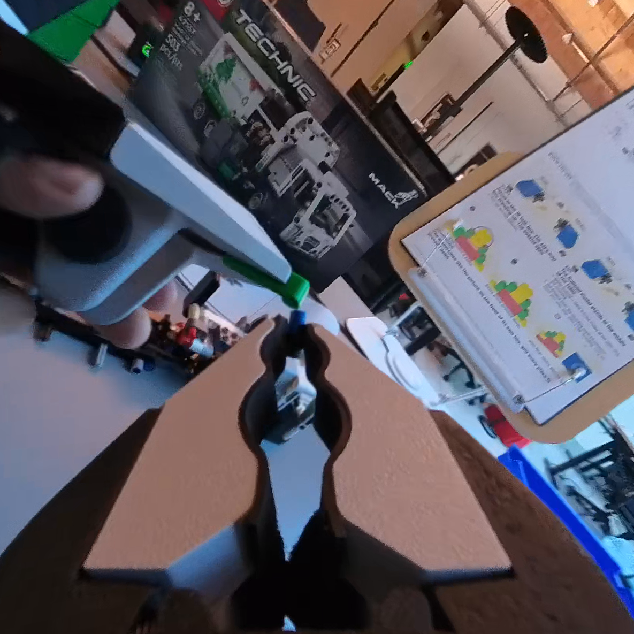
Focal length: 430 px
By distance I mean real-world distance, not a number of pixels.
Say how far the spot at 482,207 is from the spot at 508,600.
approximately 58.9 cm
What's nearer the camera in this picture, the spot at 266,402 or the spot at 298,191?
the spot at 266,402
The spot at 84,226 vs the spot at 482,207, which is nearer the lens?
the spot at 84,226
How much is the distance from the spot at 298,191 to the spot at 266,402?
approximately 51.7 cm
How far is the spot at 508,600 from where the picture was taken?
approximately 5.6 cm
